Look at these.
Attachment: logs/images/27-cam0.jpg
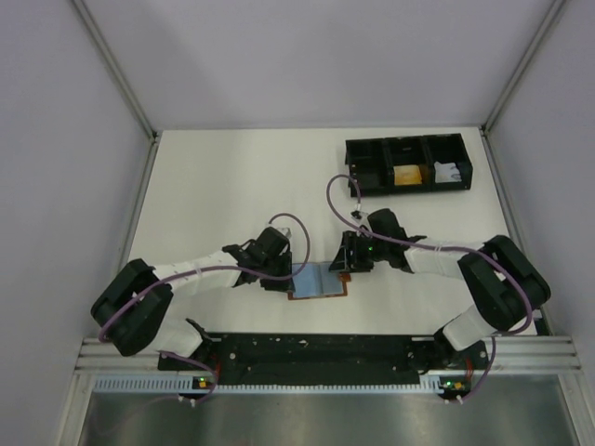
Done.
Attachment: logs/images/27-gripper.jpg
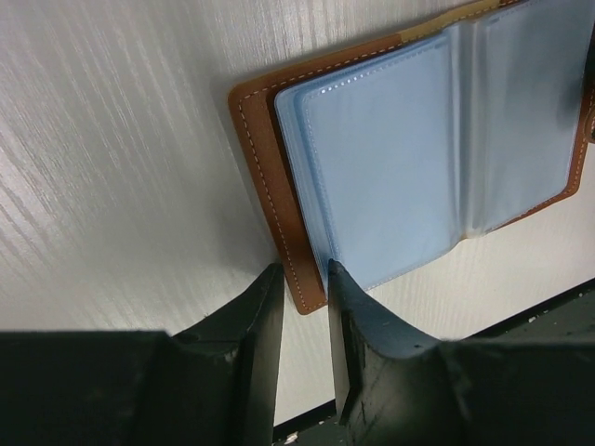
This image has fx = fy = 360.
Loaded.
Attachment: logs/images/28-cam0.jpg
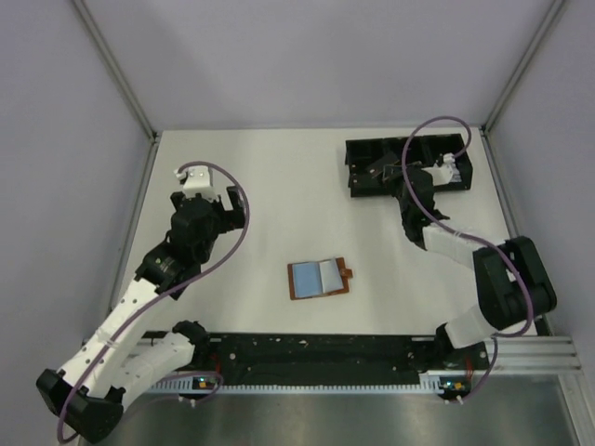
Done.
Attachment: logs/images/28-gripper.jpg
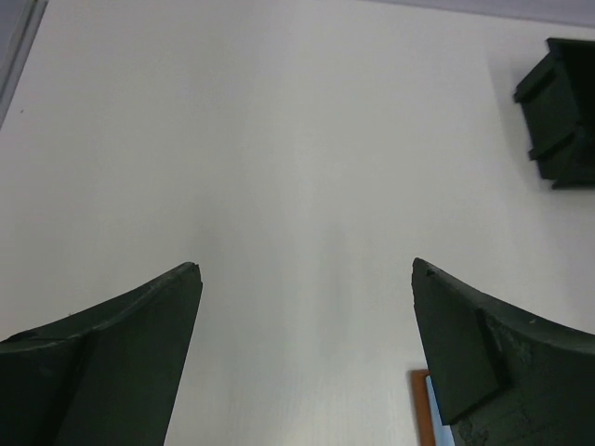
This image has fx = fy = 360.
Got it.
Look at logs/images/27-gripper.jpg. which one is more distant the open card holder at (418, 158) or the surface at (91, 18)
The open card holder at (418, 158).
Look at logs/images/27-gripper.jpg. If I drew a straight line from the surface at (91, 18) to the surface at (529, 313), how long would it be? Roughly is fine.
29 cm.
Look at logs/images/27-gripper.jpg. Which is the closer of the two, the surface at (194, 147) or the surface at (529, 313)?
The surface at (194, 147).
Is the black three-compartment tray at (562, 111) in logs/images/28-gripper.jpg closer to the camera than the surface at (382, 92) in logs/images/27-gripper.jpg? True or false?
False.
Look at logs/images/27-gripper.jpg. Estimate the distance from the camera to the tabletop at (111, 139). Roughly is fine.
10 cm.
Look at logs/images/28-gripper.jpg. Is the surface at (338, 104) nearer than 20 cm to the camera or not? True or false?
False.
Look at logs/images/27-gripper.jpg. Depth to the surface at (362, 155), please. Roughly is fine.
13 cm.
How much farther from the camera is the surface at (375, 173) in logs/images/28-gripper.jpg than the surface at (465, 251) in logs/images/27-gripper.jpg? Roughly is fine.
25 cm.
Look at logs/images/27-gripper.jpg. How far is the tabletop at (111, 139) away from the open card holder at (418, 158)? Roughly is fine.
10 cm.
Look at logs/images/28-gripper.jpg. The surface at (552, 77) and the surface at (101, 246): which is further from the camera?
The surface at (552, 77).
